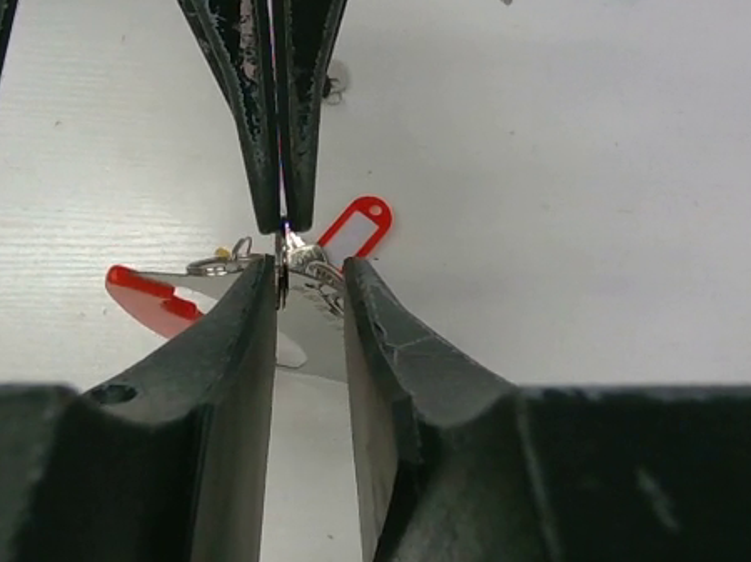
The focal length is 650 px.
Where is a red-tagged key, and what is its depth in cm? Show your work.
Position in the image: (364, 222)
Endpoints: (340, 214), (373, 247)
Size in pixels = sqrt((373 - 340)^2 + (247 - 214)^2) = 47 px
Physical size: about 2.2 cm
Distance from the camera = focal length * physical size / size in pixels = 650 * 2.2 / 47 = 30.4 cm
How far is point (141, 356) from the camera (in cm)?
28.7
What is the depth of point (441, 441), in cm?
4.3
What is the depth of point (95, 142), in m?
0.32
